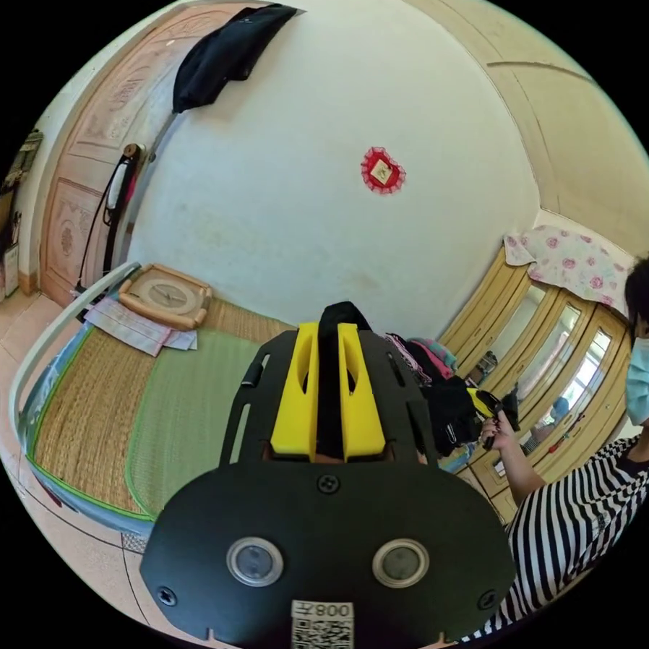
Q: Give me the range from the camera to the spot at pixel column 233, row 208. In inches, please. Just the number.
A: 37.3
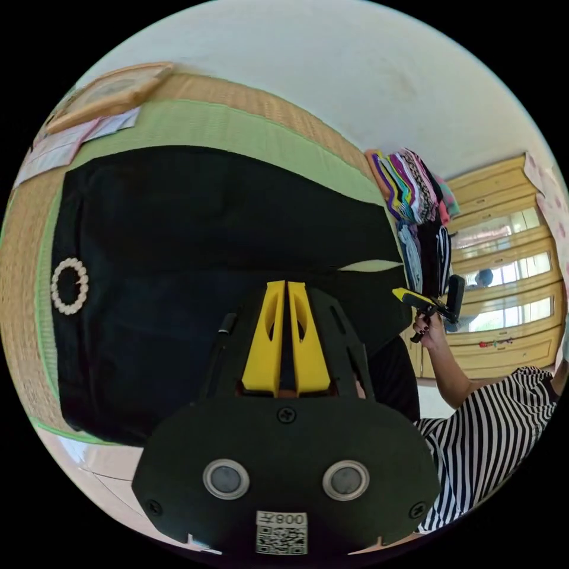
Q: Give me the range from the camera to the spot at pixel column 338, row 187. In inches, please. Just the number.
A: 22.3
